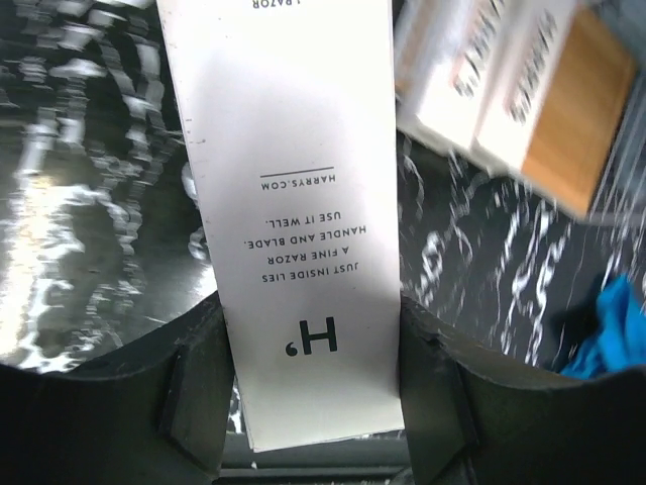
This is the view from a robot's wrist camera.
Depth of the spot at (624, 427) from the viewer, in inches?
1.6
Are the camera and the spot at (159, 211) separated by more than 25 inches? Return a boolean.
false
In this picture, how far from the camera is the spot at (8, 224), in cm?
23.4
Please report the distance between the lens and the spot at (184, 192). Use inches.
10.8
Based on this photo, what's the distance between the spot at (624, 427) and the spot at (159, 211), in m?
0.273
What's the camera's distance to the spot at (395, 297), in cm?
12.0
